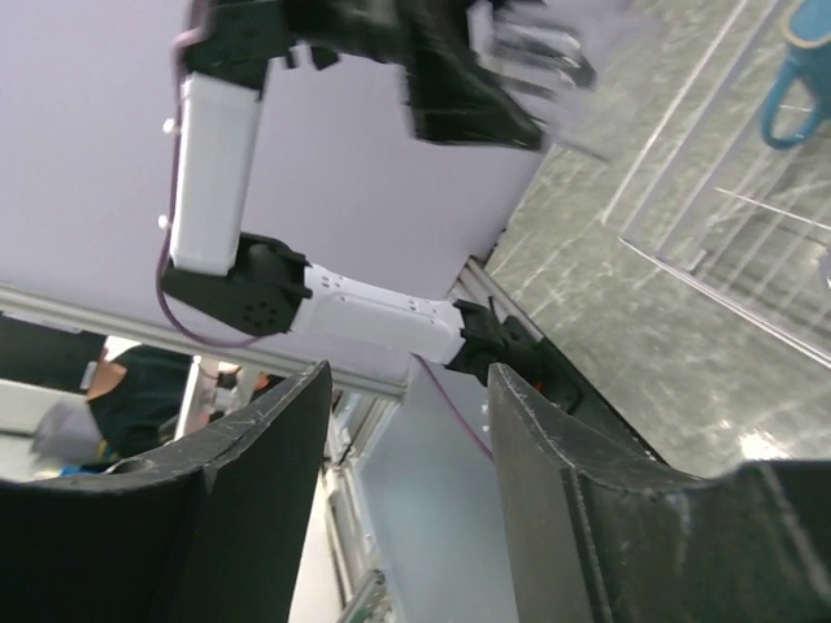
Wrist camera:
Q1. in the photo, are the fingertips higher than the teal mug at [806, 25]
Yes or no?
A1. no

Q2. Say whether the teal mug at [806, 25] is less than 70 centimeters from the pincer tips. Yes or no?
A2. yes

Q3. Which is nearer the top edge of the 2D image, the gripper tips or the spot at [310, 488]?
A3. the gripper tips

